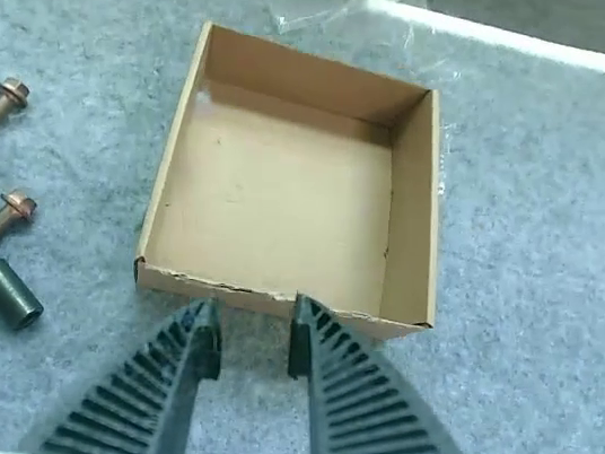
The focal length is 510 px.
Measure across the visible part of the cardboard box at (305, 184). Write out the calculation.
Physical span ≈ 15.1 cm
Edges: (164, 152), (437, 215)
Apparent span = √((437 − 164)² + (215 − 152)²) = 280 px
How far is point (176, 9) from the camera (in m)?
0.36
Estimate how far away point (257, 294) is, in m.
0.24
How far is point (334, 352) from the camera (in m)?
0.10
